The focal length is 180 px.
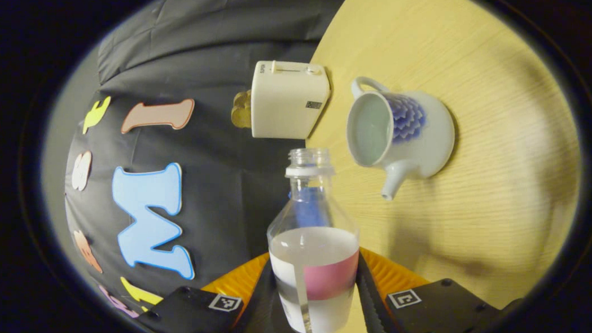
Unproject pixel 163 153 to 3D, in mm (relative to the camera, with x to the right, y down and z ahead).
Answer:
(-414, -48, 451)

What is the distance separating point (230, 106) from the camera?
21.28 inches

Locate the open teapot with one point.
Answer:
(399,130)

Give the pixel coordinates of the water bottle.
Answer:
[311,248]

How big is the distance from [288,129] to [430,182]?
37.8 centimetres

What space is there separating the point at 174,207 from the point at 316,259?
48.8 centimetres

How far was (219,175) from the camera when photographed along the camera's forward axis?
0.472m

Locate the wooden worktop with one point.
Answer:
(489, 135)

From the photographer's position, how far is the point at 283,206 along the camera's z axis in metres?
0.485

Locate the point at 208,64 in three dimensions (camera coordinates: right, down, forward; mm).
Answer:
(-374, -484, 574)

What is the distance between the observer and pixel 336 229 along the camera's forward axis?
3.86 inches

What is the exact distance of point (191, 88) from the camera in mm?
532

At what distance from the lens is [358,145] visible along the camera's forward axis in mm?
135

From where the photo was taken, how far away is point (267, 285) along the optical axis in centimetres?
8.8

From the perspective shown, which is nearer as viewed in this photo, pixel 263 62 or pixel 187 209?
pixel 263 62

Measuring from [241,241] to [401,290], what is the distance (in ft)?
1.467

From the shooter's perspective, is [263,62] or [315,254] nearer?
[315,254]

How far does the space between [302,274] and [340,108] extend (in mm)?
316

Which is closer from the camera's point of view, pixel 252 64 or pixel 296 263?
pixel 296 263

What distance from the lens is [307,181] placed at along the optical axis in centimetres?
10.6
